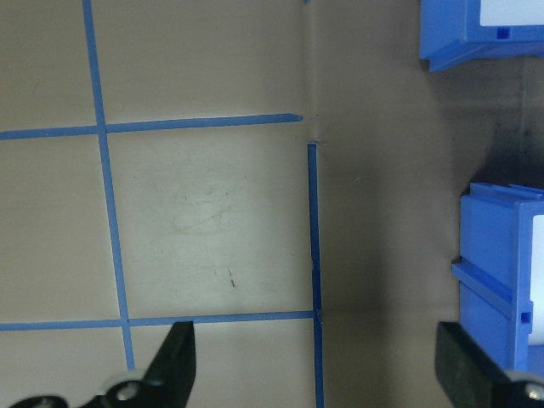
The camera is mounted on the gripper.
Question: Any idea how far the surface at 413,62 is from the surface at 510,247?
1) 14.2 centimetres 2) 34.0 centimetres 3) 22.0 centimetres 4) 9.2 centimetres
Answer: 3)

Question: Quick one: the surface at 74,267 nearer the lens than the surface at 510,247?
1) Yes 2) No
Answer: 2)

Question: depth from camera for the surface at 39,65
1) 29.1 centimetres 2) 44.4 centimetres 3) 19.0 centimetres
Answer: 2)

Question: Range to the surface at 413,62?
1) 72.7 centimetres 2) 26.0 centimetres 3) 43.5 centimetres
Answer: 3)

